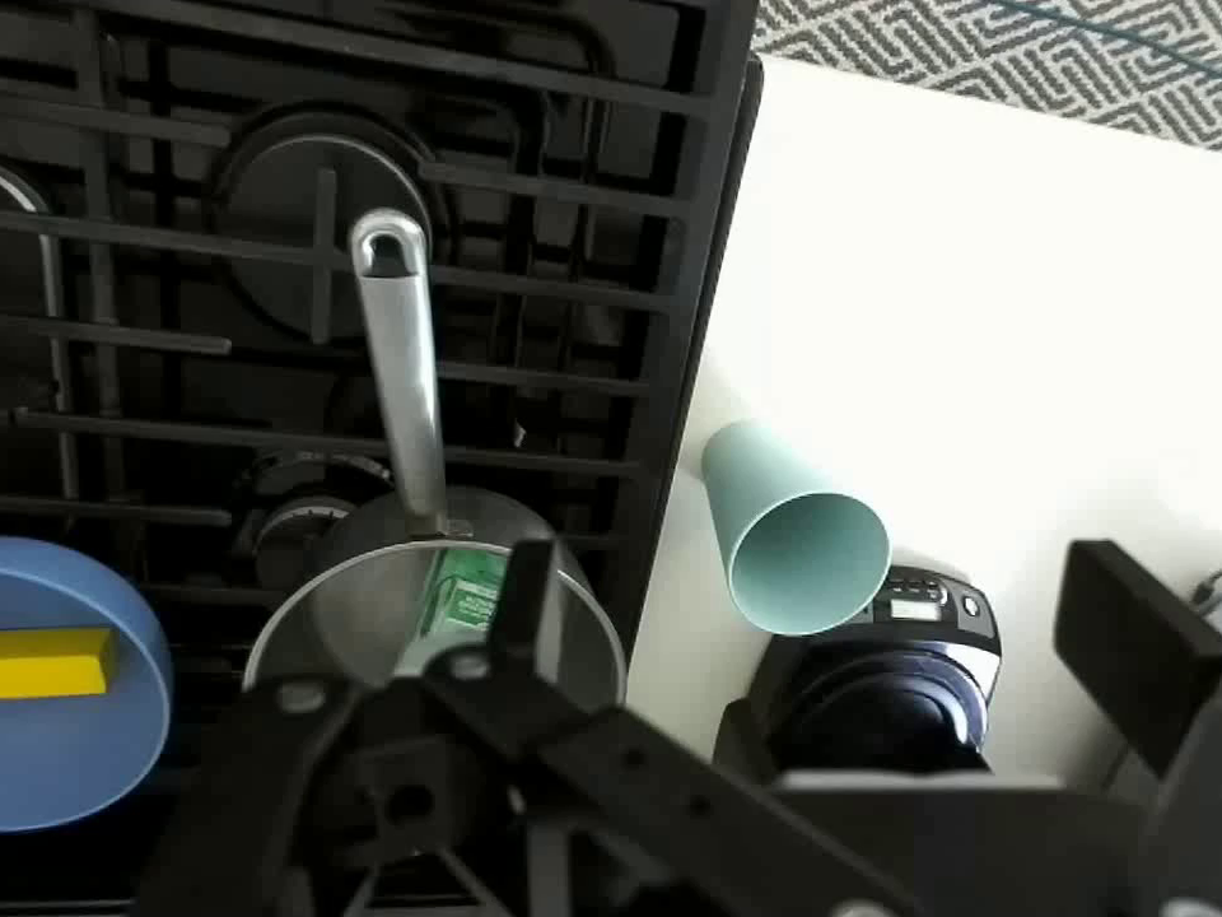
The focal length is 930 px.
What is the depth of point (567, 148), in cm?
48.3
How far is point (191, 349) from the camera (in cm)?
47.6
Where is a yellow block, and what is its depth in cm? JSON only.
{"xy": [26, 662], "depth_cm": 50.5}
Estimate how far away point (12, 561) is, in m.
0.45
